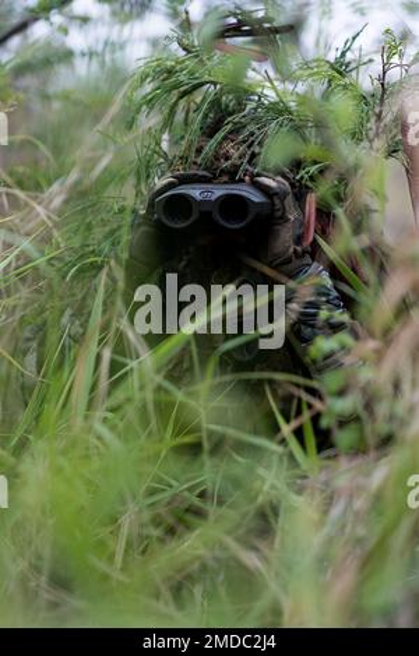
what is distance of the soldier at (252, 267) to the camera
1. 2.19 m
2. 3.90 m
1. 2.19 m
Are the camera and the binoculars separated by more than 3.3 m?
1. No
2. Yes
1. No
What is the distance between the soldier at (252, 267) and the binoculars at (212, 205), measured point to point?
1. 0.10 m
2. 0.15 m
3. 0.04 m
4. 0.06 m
2. 0.15 m
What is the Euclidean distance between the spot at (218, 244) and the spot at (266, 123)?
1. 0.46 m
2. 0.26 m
2. 0.26 m
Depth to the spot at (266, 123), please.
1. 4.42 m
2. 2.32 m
2. 2.32 m
